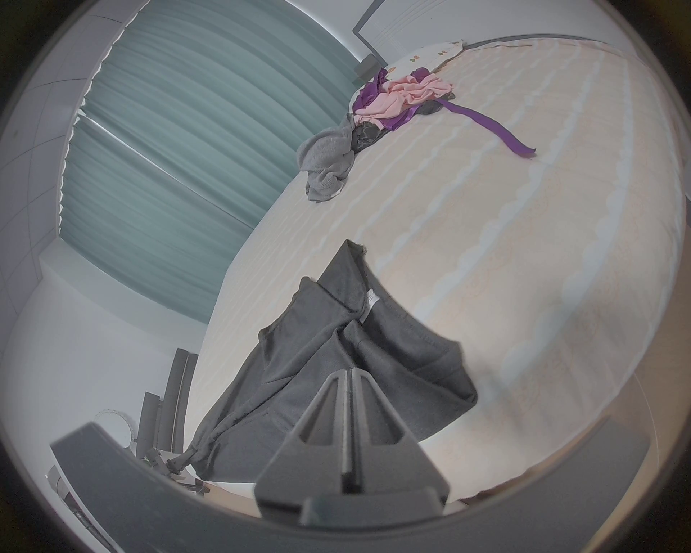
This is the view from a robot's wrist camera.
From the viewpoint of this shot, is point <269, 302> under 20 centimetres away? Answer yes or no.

No

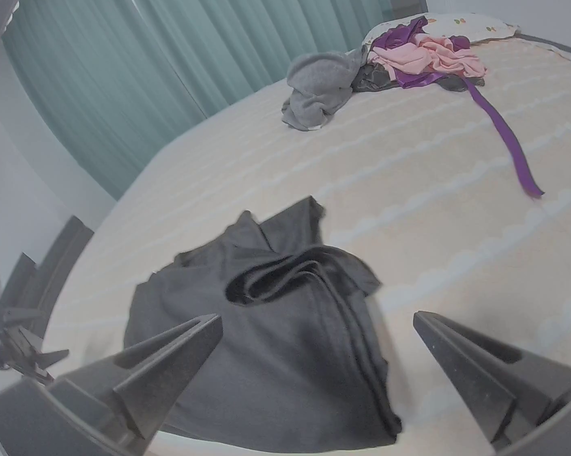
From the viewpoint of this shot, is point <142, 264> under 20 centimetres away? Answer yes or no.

No

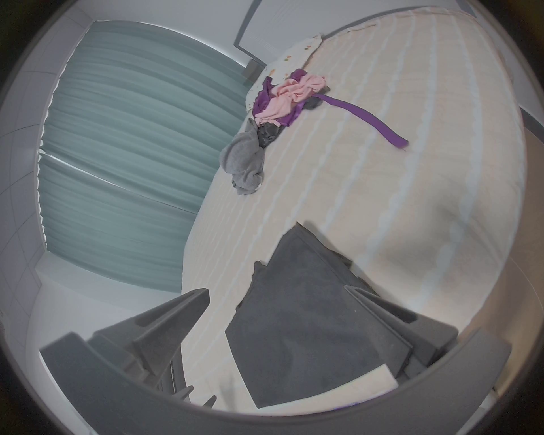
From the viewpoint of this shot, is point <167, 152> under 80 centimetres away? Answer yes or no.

No

